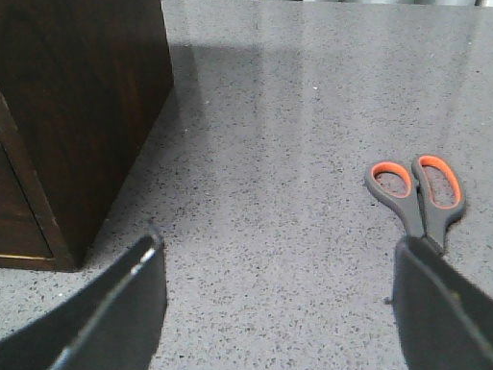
**Given a maximum fingertip travel of 10 cm, is the drawer seen at (7, 231) out of reach of the gripper? Write 1 for yes and 0 for no.**
1

**Tell me whether the drawer seen at (7, 231) is left or right of the scissors in the image.**
left

**do the fingertips undershoot the scissors when the gripper goes 9.2 cm forward? Write 1 for yes and 0 for no.**
1

